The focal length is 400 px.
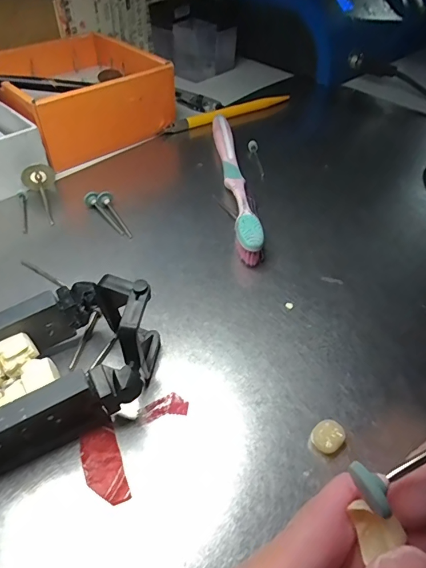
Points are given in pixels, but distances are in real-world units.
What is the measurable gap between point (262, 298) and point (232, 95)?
0.39 m

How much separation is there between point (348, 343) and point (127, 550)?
0.411 feet

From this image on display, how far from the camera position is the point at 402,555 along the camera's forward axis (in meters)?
0.08

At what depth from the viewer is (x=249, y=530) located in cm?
13.9

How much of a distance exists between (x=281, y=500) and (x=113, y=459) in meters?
0.06

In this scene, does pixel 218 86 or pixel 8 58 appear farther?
pixel 218 86

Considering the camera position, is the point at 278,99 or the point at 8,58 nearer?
the point at 8,58

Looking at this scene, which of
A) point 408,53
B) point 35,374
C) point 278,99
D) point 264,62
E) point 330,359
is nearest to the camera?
point 35,374

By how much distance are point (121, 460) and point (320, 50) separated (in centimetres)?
41.8

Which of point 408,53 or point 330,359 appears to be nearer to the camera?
point 330,359

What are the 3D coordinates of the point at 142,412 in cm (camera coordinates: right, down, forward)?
(-2.9, 5.3, 16.7)

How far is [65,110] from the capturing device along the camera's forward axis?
279mm

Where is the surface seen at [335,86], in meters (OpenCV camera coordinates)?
(0.128, -0.206, 0.423)

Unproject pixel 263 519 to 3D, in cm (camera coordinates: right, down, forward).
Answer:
(1.8, 8.2, 14.1)

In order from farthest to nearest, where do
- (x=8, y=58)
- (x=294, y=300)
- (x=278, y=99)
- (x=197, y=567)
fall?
1. (x=278, y=99)
2. (x=8, y=58)
3. (x=294, y=300)
4. (x=197, y=567)

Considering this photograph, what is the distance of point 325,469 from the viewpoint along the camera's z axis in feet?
0.50

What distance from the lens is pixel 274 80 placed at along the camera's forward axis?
0.47 meters

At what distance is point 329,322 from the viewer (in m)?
0.20

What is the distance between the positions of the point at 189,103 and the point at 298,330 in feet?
0.91

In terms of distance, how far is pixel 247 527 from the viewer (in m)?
0.14

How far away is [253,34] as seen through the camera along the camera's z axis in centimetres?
46.3

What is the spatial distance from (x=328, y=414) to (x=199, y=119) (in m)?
0.27

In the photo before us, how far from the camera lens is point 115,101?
0.30 metres
